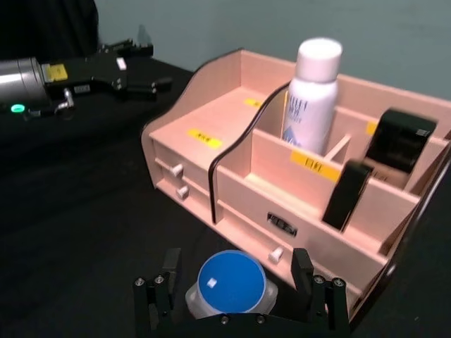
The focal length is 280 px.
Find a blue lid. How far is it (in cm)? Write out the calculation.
Position in the image: (230, 279)
Opposite edges: (198, 281), (266, 281)
Size in pixels = 266 - 198 = 68 px
Physical size ≈ 5.3 cm
Depth = focal length * physical size / size in pixels = 280 * 5.3 / 68 = 21.8 cm
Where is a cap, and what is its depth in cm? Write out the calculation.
Position in the image: (318, 53)
Opposite edges: (297, 56), (339, 62)
Size in pixels = sqrt((339 - 297)^2 + (62 - 56)^2) = 42 px
Physical size ≈ 3.4 cm
Depth = focal length * physical size / size in pixels = 280 * 3.4 / 42 = 22.7 cm
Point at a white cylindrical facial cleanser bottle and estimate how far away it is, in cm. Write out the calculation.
Position in the image: (313, 87)
Opposite edges: (303, 148), (322, 38)
Size in pixels = sqrt((322 - 303)^2 + (148 - 38)^2) = 112 px
Physical size ≈ 9.9 cm
Depth = focal length * physical size / size in pixels = 280 * 9.9 / 112 = 24.8 cm
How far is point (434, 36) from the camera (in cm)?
35.7
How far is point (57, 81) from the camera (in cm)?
32.6
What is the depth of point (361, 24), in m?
0.404
